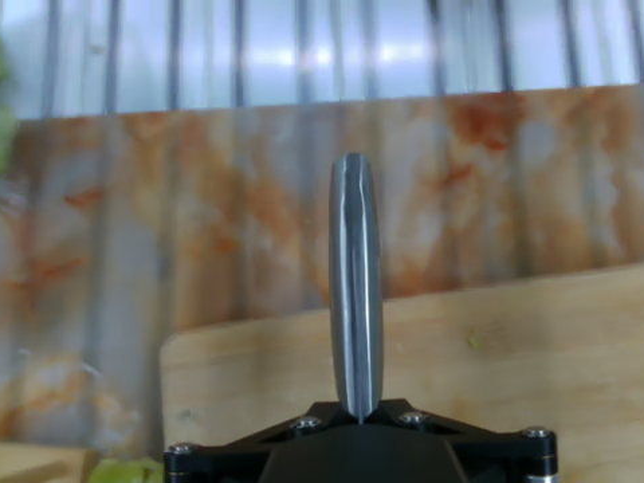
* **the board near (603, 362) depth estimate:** 299 mm
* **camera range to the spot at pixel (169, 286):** 351 mm
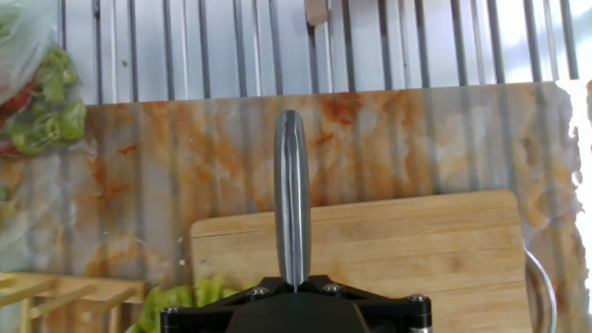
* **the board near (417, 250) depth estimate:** 431 mm
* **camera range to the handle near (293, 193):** 160 mm
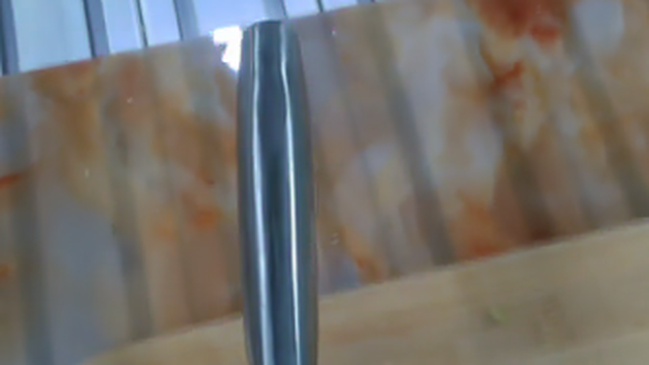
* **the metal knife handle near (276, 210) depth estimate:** 154 mm
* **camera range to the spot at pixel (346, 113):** 370 mm
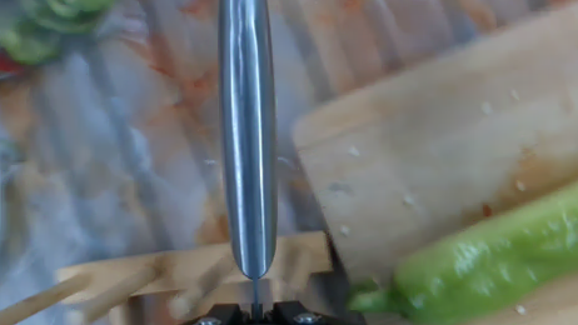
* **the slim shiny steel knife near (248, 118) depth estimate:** 154 mm
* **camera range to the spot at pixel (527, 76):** 291 mm
